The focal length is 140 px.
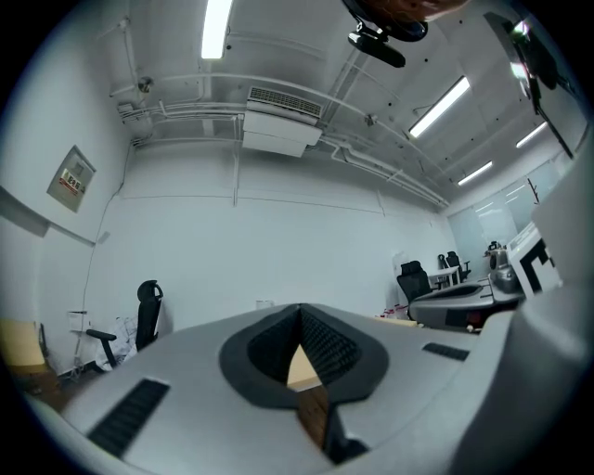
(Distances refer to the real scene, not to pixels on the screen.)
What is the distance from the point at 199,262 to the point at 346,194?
2187 millimetres

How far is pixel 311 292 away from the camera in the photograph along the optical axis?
4.729ft

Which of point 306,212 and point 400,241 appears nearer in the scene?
point 306,212

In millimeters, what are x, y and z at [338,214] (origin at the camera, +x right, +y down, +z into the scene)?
(569, -332, 1923)

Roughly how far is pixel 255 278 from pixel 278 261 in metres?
0.295

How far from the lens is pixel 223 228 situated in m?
1.345

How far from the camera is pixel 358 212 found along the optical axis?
2089 mm

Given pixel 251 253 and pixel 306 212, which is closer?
pixel 251 253

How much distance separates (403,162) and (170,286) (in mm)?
4703

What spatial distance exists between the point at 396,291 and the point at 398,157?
300.1 cm

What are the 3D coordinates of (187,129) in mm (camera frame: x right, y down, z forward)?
(-1552, -1528, 1357)

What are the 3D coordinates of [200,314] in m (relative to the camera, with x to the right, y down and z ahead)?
(-0.873, 0.693, 1.025)

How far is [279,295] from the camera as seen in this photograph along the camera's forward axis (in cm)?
132.8

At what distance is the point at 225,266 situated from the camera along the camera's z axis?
48.87 inches

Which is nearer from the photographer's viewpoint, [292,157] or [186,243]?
[186,243]

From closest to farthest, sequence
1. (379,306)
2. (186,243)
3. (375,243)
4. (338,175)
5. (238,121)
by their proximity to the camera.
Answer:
1. (186,243)
2. (238,121)
3. (379,306)
4. (375,243)
5. (338,175)

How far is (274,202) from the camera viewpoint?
64.68 inches

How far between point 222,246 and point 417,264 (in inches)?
98.63

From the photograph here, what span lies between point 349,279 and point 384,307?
2.518ft

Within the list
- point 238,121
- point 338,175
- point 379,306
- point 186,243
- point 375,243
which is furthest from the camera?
point 338,175

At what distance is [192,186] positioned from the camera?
135.4 centimetres

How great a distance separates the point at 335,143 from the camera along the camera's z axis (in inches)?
64.14

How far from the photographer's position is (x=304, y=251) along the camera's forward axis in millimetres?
1568
